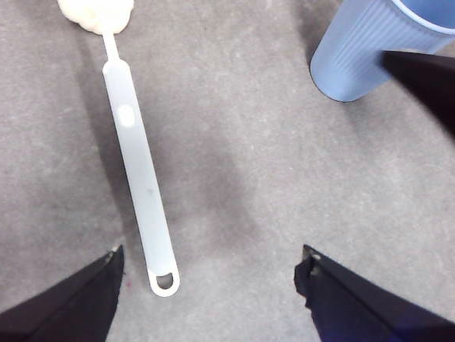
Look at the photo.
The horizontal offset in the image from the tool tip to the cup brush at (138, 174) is 51 mm to the left.
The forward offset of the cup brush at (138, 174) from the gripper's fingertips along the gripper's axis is 120 mm.
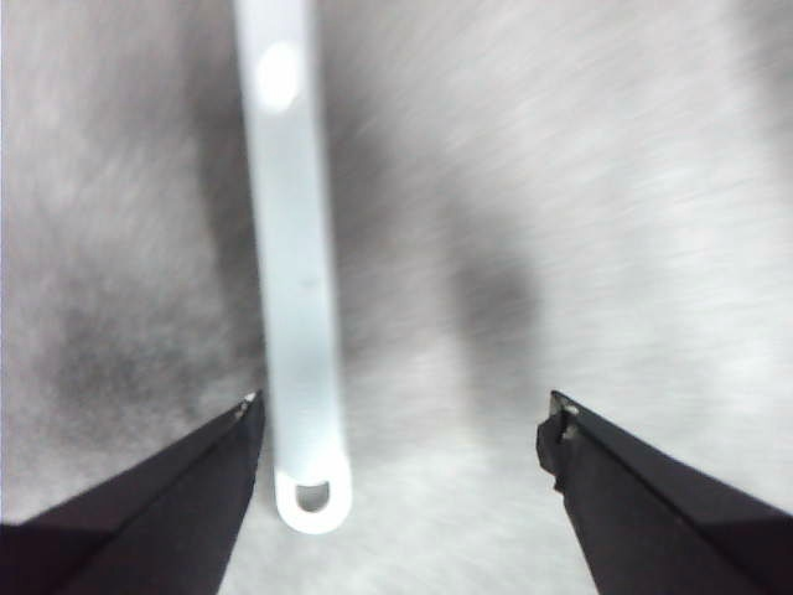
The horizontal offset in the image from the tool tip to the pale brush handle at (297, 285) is 31 mm to the left.
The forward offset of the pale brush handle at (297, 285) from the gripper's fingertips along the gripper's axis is 42 mm.
